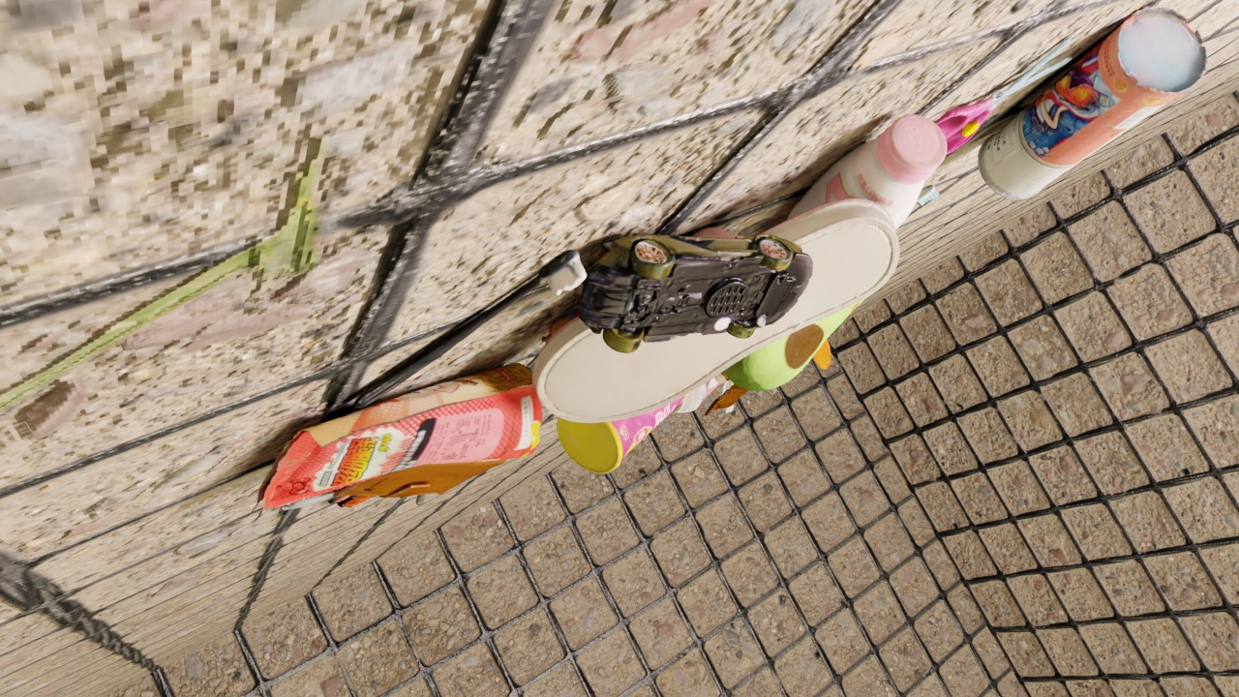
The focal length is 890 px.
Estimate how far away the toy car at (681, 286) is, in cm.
53.9
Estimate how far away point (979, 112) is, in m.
0.649
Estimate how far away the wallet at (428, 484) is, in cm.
83.8
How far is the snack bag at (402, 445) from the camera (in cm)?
63.5
